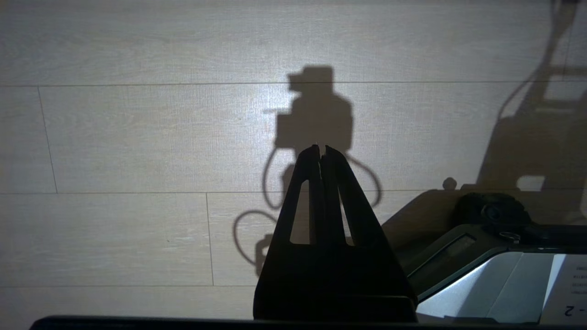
* **distance from camera to pixel column 556, row 173:** 55.4 centimeters
* **measured depth of the floor at pixel column 137, row 137:** 54.0 centimeters
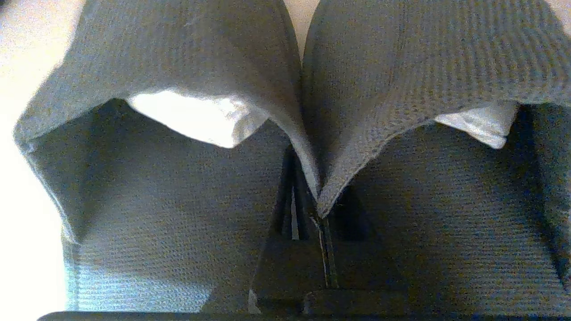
* **distance from camera to pixel column 218, row 164:** 13.7 centimeters
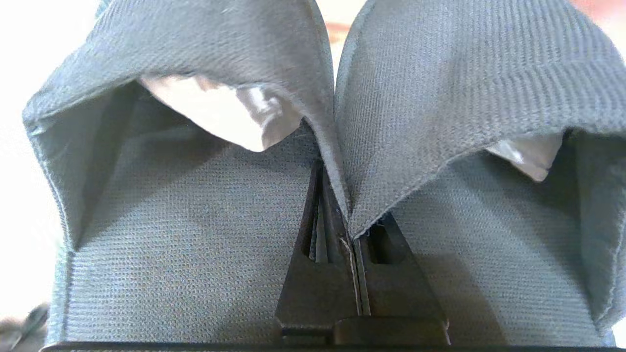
* **distance from camera to pixel column 58, row 48:** 52.3 centimeters
